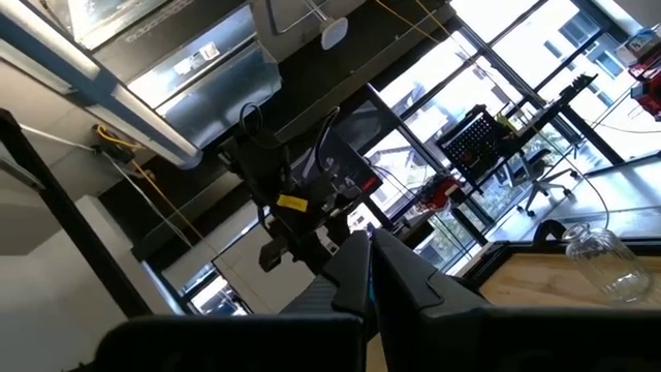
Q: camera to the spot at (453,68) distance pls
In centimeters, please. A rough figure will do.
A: 362 centimetres
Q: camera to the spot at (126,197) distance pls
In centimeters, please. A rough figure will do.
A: 337 centimetres
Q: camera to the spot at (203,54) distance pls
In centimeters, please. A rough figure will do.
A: 243 centimetres
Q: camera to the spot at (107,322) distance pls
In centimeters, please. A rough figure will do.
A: 271 centimetres
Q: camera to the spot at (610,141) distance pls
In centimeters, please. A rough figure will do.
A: 321 centimetres
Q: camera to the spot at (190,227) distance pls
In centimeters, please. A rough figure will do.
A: 338 centimetres
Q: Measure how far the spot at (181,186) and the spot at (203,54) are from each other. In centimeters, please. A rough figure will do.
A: 146 centimetres
